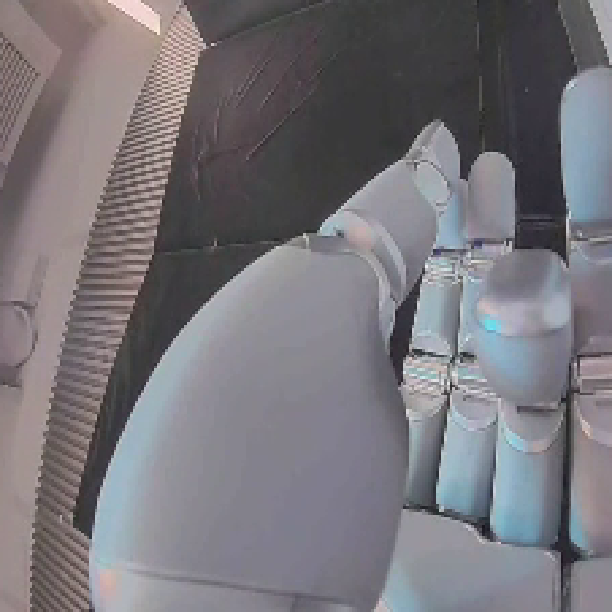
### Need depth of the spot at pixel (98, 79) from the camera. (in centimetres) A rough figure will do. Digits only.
221

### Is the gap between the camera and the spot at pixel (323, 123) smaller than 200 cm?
yes

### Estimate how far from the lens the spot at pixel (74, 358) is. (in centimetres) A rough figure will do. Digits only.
162

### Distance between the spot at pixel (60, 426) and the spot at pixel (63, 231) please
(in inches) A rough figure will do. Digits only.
39

